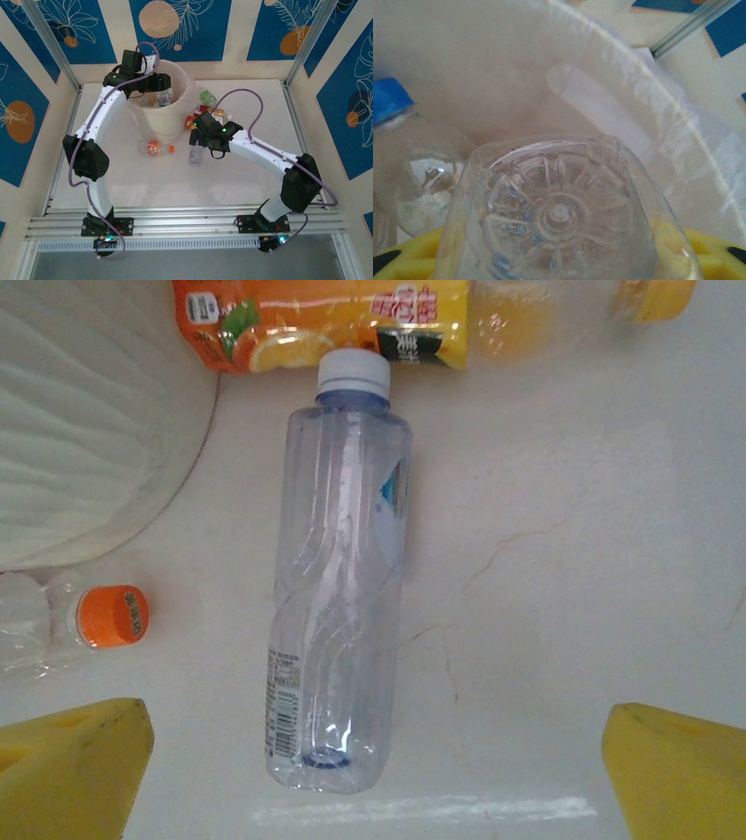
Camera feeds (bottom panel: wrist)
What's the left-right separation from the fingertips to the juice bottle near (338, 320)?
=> left 0.016 meters
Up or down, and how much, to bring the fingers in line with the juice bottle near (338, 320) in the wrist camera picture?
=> up 0.076 meters
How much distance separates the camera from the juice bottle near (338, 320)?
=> 0.182 meters
